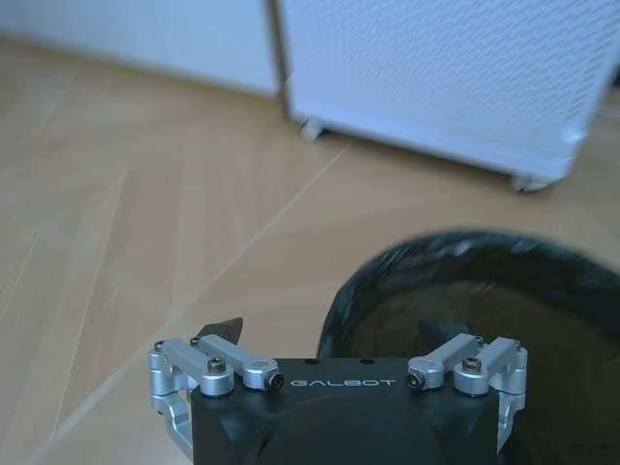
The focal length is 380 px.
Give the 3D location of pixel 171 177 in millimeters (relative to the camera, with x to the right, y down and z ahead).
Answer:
(-308, -133, 838)

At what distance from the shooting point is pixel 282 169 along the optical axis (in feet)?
2.69

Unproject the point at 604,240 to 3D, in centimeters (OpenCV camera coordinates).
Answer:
(47.3, 0.4, 61.0)

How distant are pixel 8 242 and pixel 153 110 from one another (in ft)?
1.70

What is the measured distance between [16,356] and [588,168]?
1.04 m

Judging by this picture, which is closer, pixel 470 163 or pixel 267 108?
pixel 470 163

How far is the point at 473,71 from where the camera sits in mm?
590

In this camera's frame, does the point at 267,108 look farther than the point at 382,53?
Yes

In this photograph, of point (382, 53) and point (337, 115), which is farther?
point (337, 115)

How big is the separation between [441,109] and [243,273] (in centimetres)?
44.1

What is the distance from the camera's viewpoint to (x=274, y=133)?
0.93 m

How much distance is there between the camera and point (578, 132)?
0.57 m

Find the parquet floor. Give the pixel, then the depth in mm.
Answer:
[145, 195], 802 mm

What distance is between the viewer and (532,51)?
52.9cm

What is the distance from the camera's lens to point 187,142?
0.93m

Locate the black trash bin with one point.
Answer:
(484, 290)

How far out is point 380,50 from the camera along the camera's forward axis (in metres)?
0.66

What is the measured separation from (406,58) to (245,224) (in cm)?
40.3

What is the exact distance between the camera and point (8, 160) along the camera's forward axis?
955mm
